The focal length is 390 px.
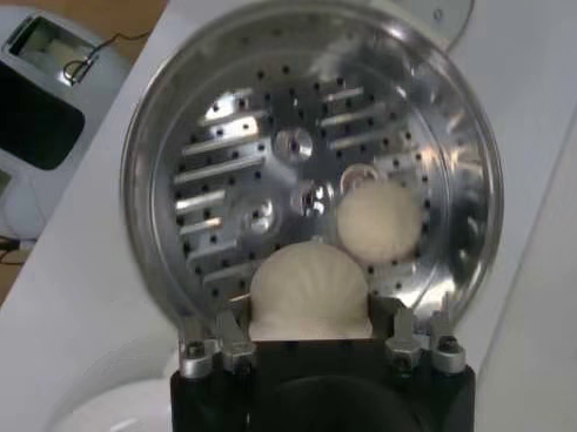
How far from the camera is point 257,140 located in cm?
35.6

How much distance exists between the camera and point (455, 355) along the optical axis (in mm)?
144

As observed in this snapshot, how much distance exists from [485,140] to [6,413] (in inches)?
23.16

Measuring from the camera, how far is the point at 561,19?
1.942 feet

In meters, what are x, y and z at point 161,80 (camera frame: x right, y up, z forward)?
(-0.098, 0.105, 0.304)

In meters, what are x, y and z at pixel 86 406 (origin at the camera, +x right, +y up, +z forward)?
(-0.228, -0.215, 0.437)

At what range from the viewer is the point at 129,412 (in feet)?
1.476

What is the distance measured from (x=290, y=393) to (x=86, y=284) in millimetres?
426

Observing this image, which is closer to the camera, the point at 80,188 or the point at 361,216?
the point at 361,216

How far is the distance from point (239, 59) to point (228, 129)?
0.061 meters

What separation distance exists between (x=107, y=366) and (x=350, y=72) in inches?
17.06

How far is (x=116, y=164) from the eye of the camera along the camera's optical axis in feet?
1.627

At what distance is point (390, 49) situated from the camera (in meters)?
0.332

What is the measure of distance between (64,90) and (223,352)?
3.536ft

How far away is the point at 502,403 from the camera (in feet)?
1.670

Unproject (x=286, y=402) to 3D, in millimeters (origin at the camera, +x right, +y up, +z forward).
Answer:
(-1, -62, 128)

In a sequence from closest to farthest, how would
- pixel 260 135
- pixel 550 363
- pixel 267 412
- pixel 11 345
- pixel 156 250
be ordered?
pixel 267 412
pixel 156 250
pixel 260 135
pixel 11 345
pixel 550 363

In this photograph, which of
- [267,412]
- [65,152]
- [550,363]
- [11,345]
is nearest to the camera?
[267,412]

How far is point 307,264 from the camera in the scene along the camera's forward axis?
0.231 meters

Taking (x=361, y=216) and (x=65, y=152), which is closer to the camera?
(x=361, y=216)

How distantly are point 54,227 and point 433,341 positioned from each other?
1.560 ft

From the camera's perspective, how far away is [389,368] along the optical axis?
0.146 m
